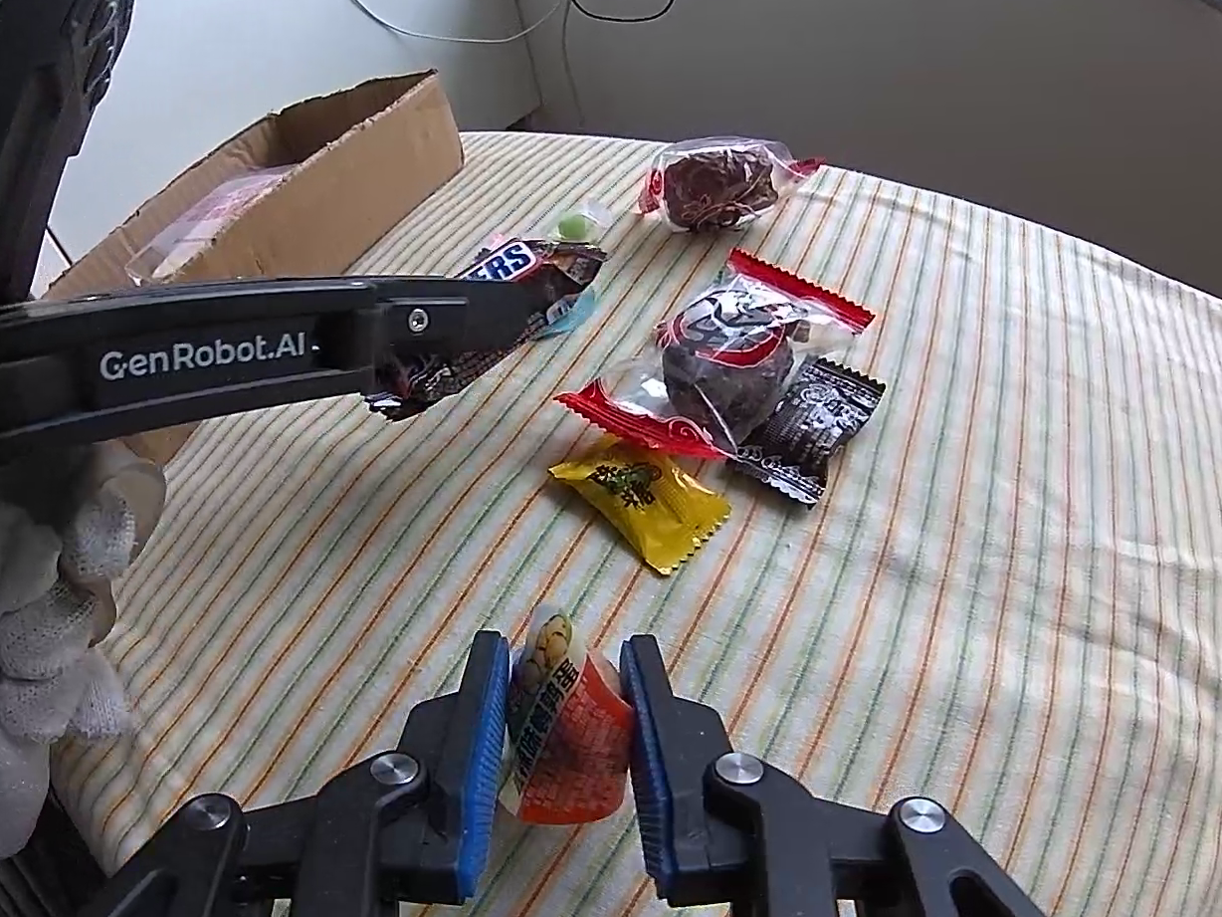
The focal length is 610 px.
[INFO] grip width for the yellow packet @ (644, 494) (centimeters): 2
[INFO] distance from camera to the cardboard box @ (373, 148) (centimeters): 25
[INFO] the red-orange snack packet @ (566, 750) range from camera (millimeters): 97
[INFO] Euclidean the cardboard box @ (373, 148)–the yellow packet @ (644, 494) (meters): 0.22
